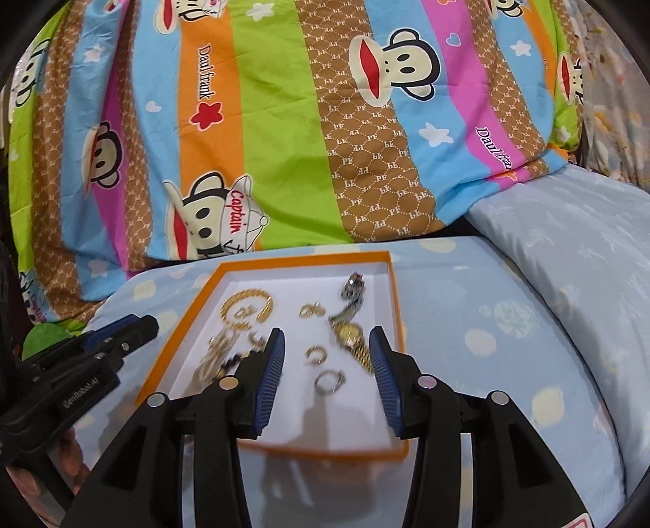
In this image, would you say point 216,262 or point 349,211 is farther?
point 349,211

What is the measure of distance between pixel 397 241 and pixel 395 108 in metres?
0.276

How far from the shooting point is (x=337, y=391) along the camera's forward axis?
177 mm

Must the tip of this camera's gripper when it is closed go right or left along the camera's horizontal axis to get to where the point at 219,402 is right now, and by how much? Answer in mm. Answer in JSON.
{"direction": "left", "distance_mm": 34}

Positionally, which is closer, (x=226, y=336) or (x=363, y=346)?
(x=363, y=346)

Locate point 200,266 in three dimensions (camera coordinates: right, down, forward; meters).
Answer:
(-0.194, -0.011, 0.354)

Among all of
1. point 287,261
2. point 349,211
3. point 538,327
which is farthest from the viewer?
point 349,211

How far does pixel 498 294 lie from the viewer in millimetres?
222

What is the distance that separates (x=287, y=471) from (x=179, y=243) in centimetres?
44.0

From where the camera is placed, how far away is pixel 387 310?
23.7 centimetres

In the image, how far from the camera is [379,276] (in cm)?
27.9

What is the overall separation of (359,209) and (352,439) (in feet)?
1.053

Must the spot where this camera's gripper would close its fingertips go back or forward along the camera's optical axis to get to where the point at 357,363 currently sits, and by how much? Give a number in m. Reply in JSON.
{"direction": "forward", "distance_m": 0.066}

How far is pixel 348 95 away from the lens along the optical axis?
38.1cm

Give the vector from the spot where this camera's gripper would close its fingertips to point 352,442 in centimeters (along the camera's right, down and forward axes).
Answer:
(1.6, 7.7, 1.2)

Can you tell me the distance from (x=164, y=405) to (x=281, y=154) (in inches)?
16.28

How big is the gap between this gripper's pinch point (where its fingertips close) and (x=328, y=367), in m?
0.079

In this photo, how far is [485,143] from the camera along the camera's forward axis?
0.381 meters

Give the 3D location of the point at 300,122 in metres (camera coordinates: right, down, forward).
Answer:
(-0.046, -0.266, 0.387)

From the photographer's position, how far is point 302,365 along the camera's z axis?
0.202 meters

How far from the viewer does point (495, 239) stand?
10.85 inches

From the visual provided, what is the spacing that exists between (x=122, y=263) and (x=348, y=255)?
556 mm

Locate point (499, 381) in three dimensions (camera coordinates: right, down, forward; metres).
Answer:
(0.135, 0.085, 0.149)

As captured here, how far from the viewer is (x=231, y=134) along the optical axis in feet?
1.297

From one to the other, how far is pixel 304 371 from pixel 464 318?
0.504 ft

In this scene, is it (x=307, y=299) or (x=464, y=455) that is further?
(x=307, y=299)

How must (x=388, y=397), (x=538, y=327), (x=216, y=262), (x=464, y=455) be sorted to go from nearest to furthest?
(x=388, y=397) → (x=464, y=455) → (x=538, y=327) → (x=216, y=262)
